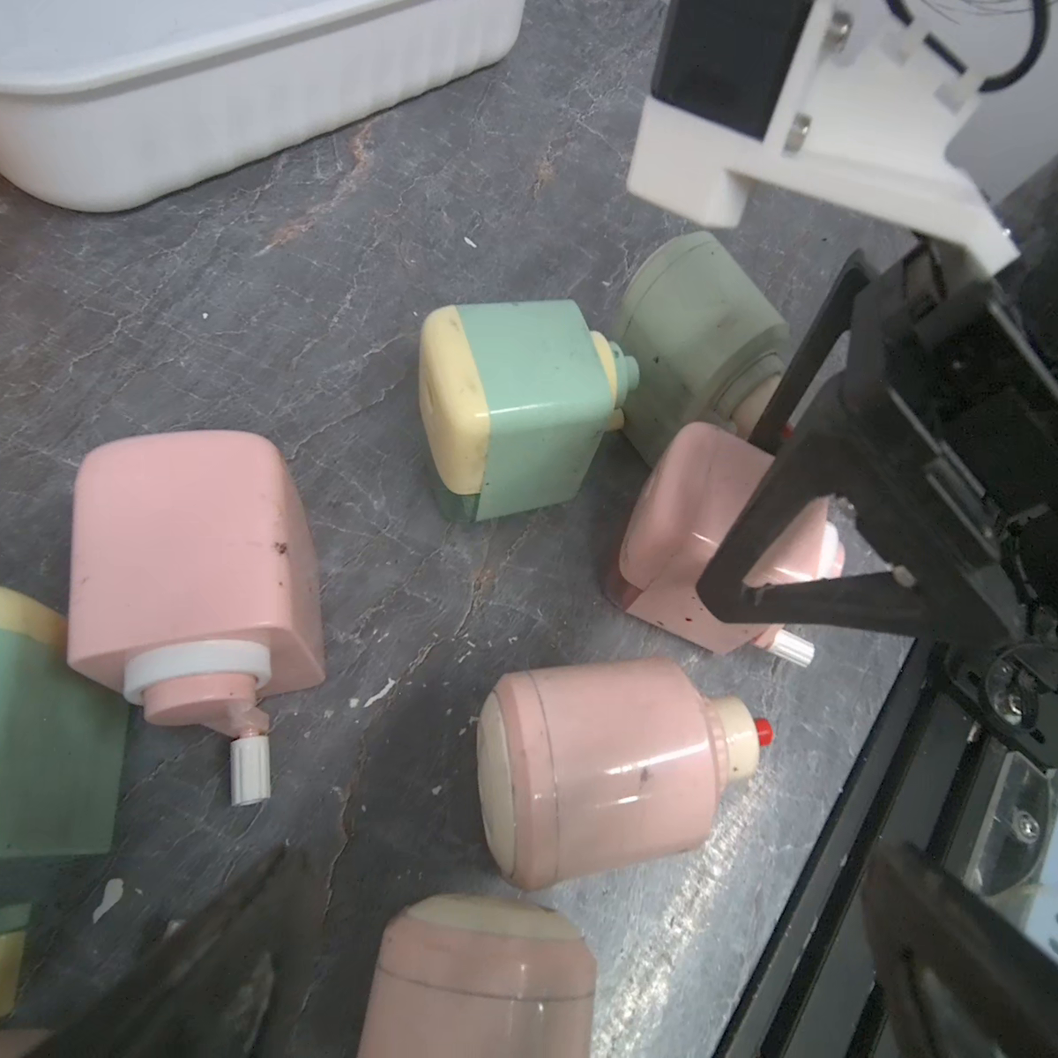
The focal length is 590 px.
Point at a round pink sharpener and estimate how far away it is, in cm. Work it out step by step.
Location: (479, 980)
Endpoints: (374, 976), (596, 976)
Size in the image = 596 - 374 = 222 px
Actual size ≈ 5.3 cm
Distance from the camera = focal length · actual size / size in the image = 590 · 5.3 / 222 = 14.1 cm
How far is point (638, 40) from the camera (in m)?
0.478
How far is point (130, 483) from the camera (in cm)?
16.8
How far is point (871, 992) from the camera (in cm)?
23.0
